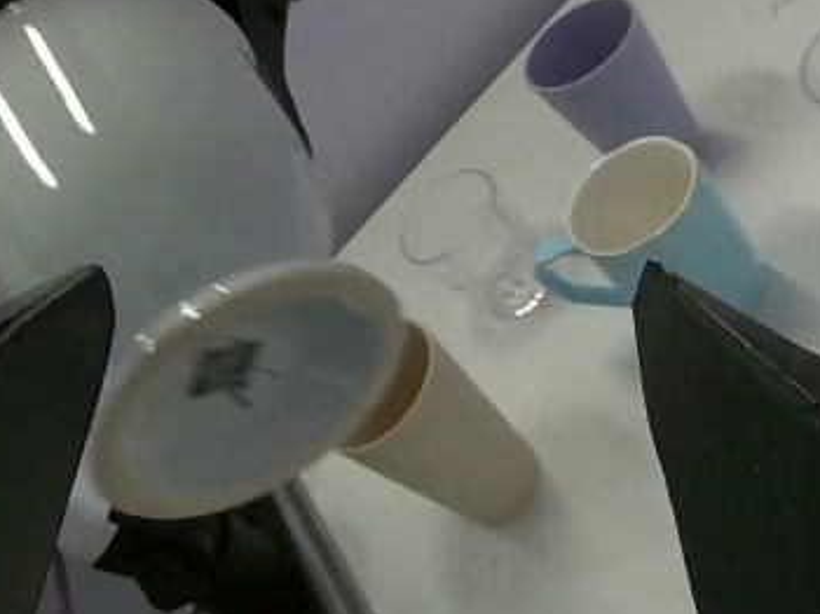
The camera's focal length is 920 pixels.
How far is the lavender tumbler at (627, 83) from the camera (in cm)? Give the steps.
Actual span ≈ 7.6 cm
Endpoints: (564, 116), (666, 64)
Span in the image = √((666 − 564)² + (116 − 64)²) = 114 px
Depth = focal length × actual span / span in the image = 920 × 7.6 / 114 = 61.3 cm
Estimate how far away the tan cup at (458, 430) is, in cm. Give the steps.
Actual span ≈ 7.0 cm
Endpoints: (421, 496), (480, 392)
Span in the image = √((480 − 421)² + (496 − 392)²) = 120 px
Depth = focal length × actual span / span in the image = 920 × 7.0 / 120 = 53.7 cm
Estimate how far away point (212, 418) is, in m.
0.177
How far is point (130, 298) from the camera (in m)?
0.173
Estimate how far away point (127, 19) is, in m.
0.197
